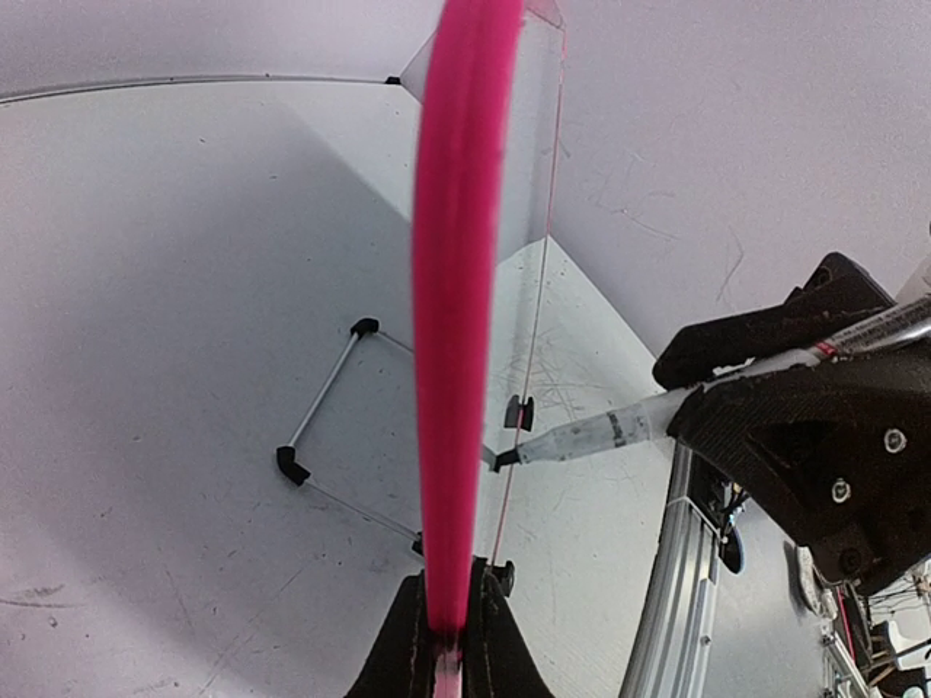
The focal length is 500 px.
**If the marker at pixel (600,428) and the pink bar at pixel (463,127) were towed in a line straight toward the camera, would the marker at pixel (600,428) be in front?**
no

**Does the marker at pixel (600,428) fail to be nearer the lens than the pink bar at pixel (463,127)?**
yes

